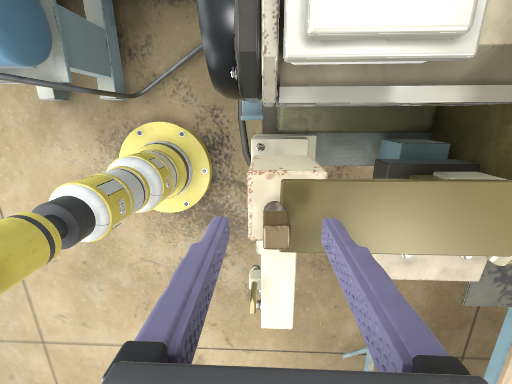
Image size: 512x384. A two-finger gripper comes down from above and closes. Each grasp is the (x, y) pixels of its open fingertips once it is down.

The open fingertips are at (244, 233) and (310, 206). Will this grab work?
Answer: Yes

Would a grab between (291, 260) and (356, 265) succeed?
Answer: No

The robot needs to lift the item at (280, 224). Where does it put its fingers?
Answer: [[248, 217], [303, 218]]

